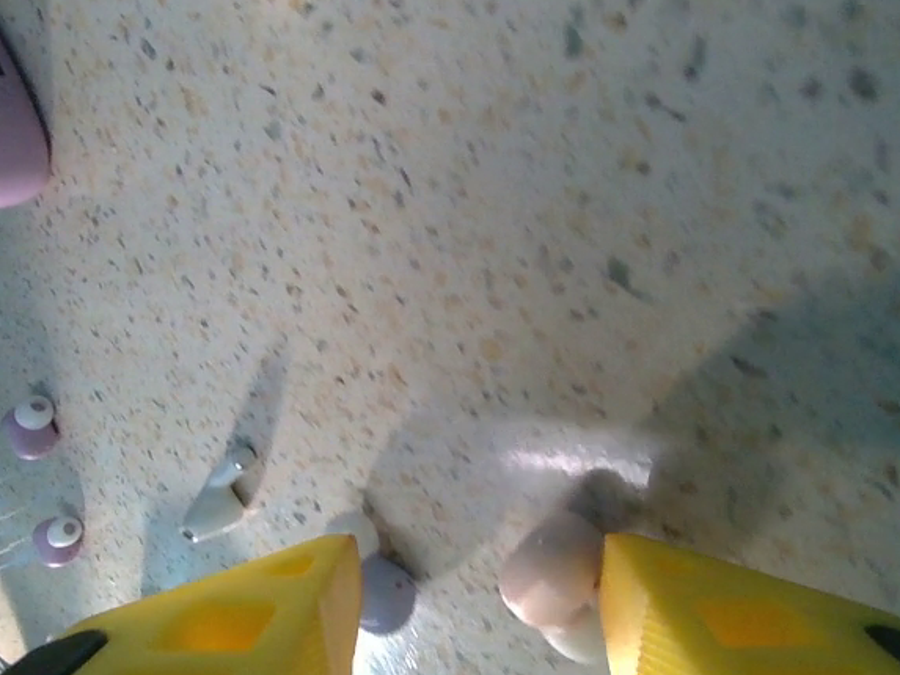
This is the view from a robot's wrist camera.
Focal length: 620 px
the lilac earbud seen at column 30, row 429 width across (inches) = 0.7
